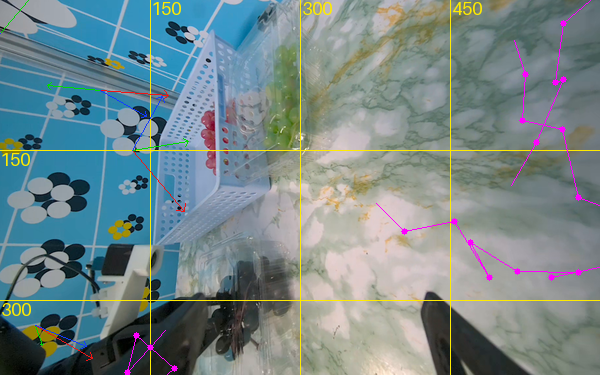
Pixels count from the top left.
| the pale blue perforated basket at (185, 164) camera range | 22 in |
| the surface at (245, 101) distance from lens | 13 in |
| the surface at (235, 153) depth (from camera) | 11 in |
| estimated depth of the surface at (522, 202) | 5 in |
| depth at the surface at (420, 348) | 6 in |
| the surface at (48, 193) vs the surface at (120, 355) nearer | The surface at (120, 355) |
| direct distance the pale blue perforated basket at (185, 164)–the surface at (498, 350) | 24 in |
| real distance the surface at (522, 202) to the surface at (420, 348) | 5 in |
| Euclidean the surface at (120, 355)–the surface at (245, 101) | 12 in |
